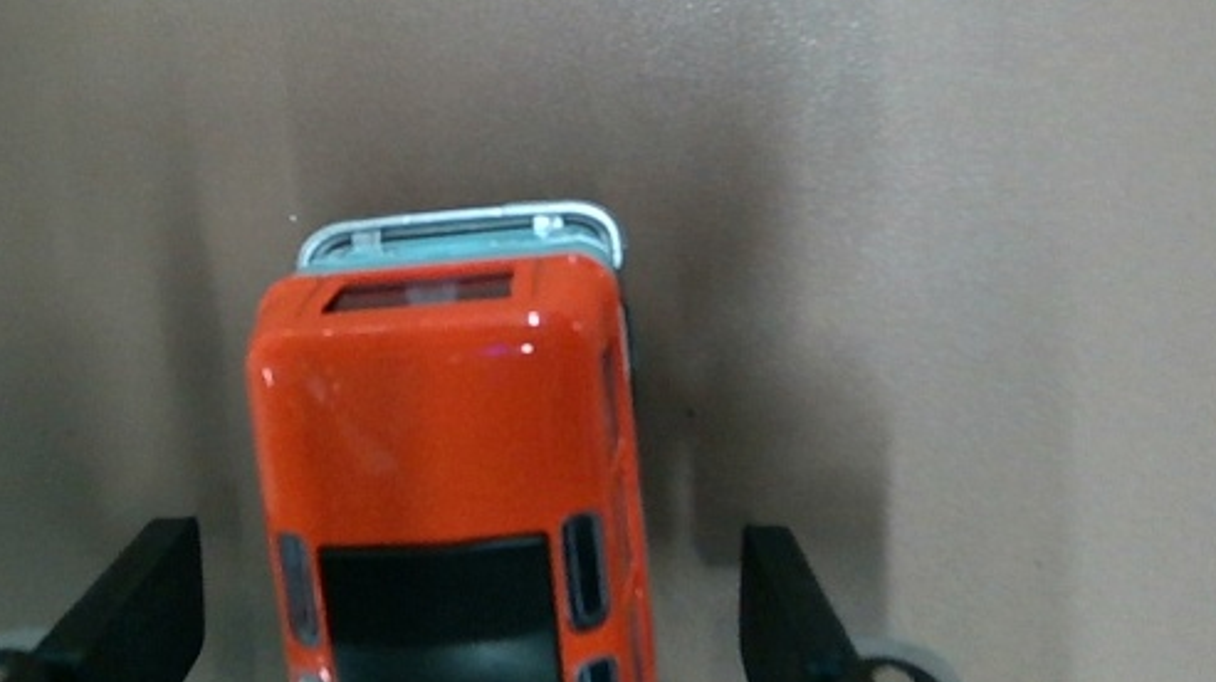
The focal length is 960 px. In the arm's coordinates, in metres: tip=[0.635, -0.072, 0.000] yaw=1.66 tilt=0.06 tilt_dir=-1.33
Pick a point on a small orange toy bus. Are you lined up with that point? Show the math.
Small orange toy bus: at (443, 384)
Going straight down, the gripper lands at: (482, 552)
Gap right in the image ≈ 0.003 m
Gap up in the image ≈ 0.047 m
Image right, in the arm's axes = (cos(yaw), sin(yaw)) = (cos(1.66), sin(1.66)) = (-0.089, 0.996)
Image up, in the arm's axes = (-sin(yaw), cos(yaw)) = (-0.996, -0.089)
Move = gap right × image right + gap up × image up = 0.003 × (-0.089, 0.996) + 0.047 × (-0.996, -0.089) = (-0.047, -0.001) m
Target = tip + move = (0.635, -0.072) + (-0.047, -0.001) = (0.588, -0.073) m
Distance to move = √((-0.047)² + (-0.001)²) = 0.047 m
Lined up (within 0.02 m)? 0.047 ≥ 0.02, so no
